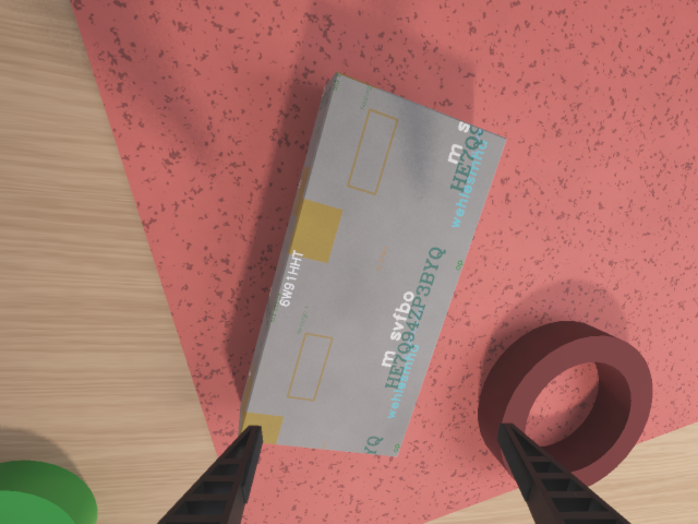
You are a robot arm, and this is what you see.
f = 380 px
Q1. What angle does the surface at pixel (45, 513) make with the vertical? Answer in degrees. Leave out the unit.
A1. 90

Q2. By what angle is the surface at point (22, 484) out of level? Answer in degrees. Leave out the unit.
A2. 90

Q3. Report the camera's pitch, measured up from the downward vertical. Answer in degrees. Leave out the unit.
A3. 18

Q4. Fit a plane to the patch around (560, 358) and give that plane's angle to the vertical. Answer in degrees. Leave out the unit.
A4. 90

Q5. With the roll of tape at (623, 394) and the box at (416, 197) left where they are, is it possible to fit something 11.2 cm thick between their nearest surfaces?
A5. No

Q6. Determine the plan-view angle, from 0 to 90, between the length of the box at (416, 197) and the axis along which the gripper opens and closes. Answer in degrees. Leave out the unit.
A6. 73

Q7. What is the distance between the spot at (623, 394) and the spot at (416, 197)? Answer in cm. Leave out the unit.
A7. 20.0

